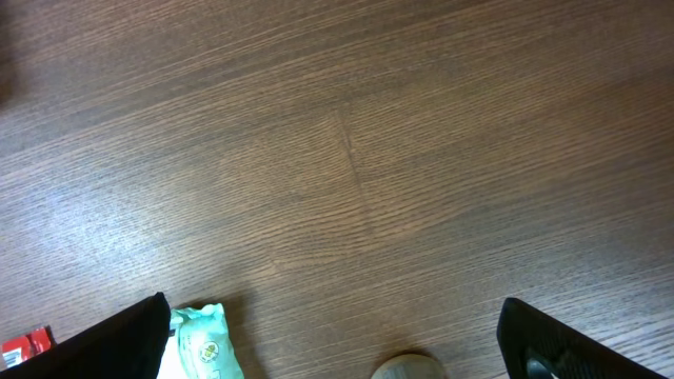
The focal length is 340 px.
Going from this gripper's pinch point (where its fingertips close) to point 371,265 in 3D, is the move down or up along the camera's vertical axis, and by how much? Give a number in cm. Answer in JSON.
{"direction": "down", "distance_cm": 2.1}

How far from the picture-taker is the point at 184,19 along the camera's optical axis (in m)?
0.247

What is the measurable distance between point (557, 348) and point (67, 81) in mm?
321

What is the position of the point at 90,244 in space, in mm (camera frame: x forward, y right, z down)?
(248, -179, 41)

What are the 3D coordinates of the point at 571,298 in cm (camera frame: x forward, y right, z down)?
(24.5, 17.2, 8.0)

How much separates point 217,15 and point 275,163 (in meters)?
0.116

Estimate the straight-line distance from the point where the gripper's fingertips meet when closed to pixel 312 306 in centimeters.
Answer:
16.1

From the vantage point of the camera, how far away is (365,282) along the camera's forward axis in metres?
0.246

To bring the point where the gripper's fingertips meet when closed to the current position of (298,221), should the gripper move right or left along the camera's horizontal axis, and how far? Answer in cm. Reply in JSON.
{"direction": "left", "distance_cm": 2.5}

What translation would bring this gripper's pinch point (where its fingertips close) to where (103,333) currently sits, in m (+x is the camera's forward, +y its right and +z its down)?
(-0.025, -0.047, -0.005)

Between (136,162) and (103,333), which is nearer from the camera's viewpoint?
(103,333)

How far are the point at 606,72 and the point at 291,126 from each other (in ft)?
0.758

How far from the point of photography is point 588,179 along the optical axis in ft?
0.802

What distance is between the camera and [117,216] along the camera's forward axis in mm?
248

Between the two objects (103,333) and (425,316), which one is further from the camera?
(425,316)

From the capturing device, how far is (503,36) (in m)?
0.245

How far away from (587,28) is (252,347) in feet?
1.100

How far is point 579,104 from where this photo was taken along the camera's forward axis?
244 mm

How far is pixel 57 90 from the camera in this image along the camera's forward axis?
0.248 metres

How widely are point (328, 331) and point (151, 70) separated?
0.753 ft

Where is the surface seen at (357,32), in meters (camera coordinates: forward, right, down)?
(0.246, 0.017, -0.113)

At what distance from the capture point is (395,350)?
0.807 ft

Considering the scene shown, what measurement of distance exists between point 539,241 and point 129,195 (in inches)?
11.81

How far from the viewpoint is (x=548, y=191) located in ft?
0.803
